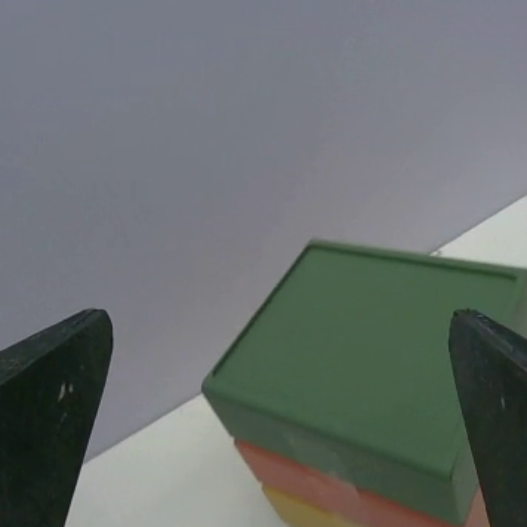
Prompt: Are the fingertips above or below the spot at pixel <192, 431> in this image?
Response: above

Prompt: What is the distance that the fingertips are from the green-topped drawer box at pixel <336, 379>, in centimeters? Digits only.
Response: 26.4

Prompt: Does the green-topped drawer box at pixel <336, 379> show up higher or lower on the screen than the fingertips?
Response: lower

